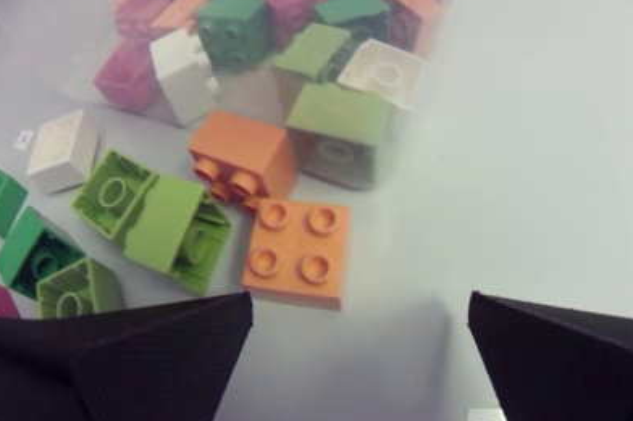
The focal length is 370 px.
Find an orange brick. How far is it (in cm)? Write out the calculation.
Position in the image: (299, 239)
Endpoints: (249, 247), (344, 258)
Size in the image = √((344 − 249)² + (258 − 247)²) = 96 px
Actual size ≈ 3.1 cm
Distance from the camera = focal length × actual size / size in the image = 370 × 3.1 / 96 = 11.9 cm
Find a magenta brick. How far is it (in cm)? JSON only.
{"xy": [126, 79], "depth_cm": 13.4}
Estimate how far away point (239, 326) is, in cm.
9.1
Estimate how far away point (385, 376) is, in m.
0.12
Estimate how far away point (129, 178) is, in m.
0.13
